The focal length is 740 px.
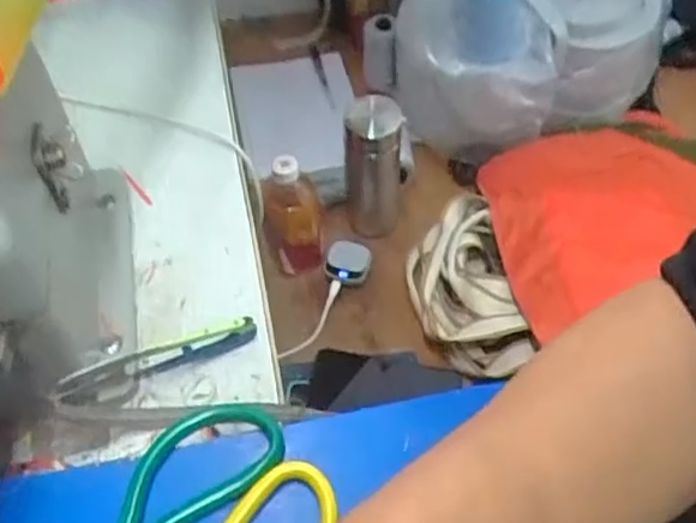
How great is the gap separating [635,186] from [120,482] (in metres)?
0.820

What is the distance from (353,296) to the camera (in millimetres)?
977

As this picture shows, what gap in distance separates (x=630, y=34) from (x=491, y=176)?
275 mm

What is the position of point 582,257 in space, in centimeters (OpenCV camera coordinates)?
(30.1, -0.5, 94.4)

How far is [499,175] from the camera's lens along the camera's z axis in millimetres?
1018

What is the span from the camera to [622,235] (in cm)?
96.7

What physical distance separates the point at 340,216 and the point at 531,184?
26.7 cm

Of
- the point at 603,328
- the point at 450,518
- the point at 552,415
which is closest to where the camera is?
the point at 450,518

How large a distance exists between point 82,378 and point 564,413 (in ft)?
0.879

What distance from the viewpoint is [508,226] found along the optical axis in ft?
3.249

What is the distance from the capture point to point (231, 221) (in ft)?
1.693

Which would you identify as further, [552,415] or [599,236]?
[599,236]

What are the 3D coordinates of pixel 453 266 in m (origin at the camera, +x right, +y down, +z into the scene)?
(0.137, 0.007, 0.958)

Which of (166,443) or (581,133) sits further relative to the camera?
(581,133)

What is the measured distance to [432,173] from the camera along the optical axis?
1.034 meters

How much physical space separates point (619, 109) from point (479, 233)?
32.0 cm

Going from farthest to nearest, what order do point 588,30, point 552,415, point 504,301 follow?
1. point 588,30
2. point 504,301
3. point 552,415

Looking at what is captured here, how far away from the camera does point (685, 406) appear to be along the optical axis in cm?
30.4

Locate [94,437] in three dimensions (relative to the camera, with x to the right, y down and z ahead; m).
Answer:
(-0.148, 0.103, 0.429)

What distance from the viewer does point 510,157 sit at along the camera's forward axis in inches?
40.86

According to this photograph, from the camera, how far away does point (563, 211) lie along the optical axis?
0.994 meters

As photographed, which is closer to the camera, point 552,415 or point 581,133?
point 552,415

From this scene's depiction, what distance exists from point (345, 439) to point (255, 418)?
0.052m
